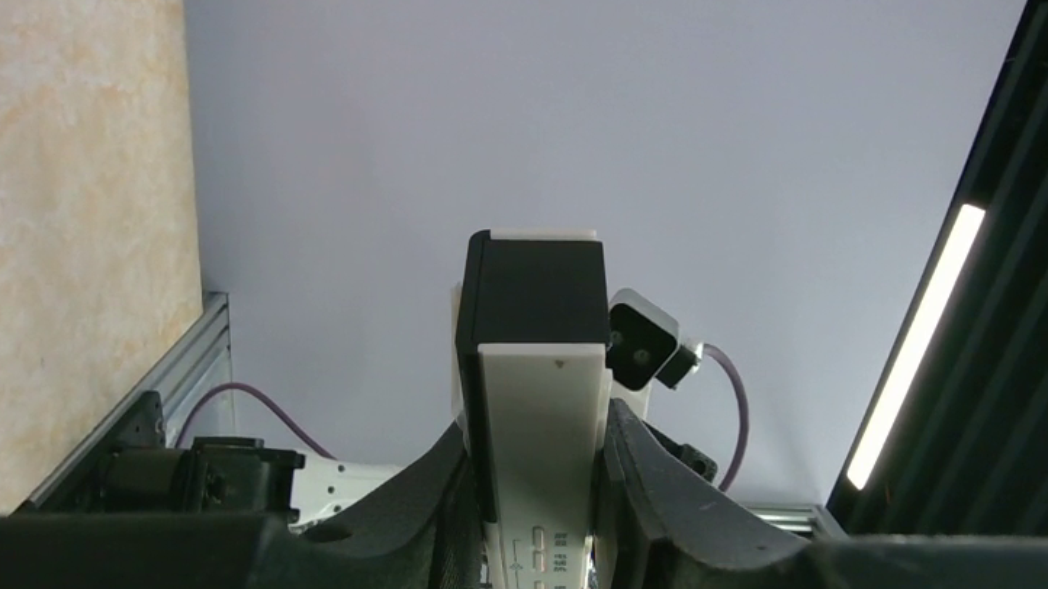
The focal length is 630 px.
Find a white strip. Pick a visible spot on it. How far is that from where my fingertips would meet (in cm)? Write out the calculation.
Where the fingertips would meet: pixel (548, 411), depth ≈ 14.9 cm
White strip: pixel (955, 253), depth ≈ 222.3 cm
Forward = object depth - fingertip depth = 222.3 - 14.9 = 207.4 cm
Right of the fingertips ≈ 145.6 cm
Down from the fingertips ≈ -29.2 cm
Distance = √(forward² + right² + down²) = √(207.4² + 145.6² + (-29.2)²) = 255.1 cm
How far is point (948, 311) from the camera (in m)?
2.221
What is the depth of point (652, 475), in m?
0.097
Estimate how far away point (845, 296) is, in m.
0.880
